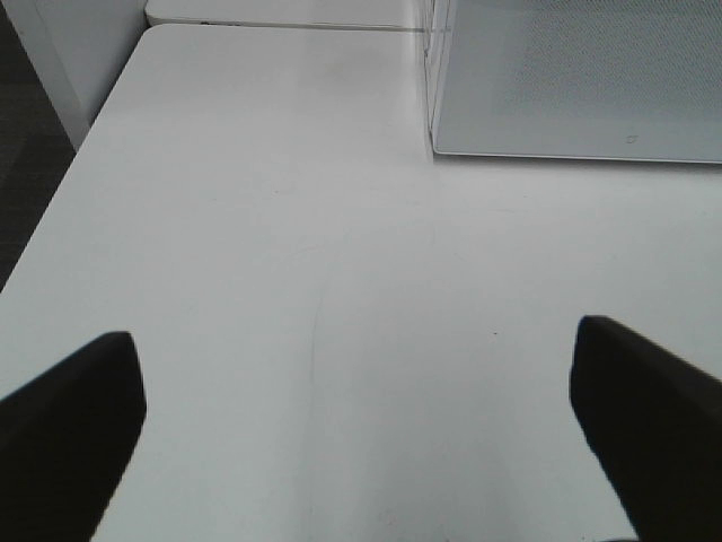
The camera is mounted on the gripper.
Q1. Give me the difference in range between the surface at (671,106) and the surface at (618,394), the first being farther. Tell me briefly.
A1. Close to 0.376 m.

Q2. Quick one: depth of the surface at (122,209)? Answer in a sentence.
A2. I'd say 0.495 m.

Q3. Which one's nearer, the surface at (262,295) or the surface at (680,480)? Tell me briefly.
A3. Closer: the surface at (680,480)

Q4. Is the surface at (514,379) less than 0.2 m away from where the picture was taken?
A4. No.

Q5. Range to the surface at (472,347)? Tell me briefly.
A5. 0.405 m, roughly.

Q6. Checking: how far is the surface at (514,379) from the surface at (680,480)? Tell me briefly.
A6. Straight line: 0.312 m.

